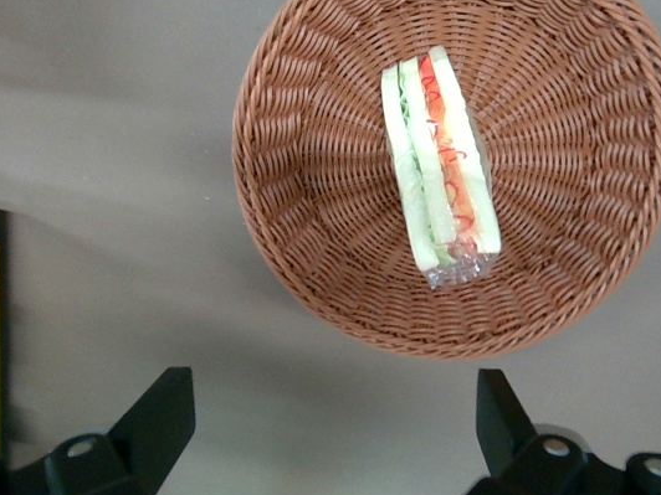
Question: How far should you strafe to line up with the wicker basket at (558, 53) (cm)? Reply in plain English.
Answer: The lateral move that lines the hand up with the wicker basket at (558, 53) is 14.1 centimetres to the right.

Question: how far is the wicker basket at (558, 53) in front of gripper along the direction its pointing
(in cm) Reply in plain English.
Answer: The remaining forward travel before the fingers are even with the wicker basket at (558, 53) is 19.6 centimetres.

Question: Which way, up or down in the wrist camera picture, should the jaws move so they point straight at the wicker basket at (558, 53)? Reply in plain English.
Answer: In the camera picture, the vertical way to aim at the wicker basket at (558, 53) is up.

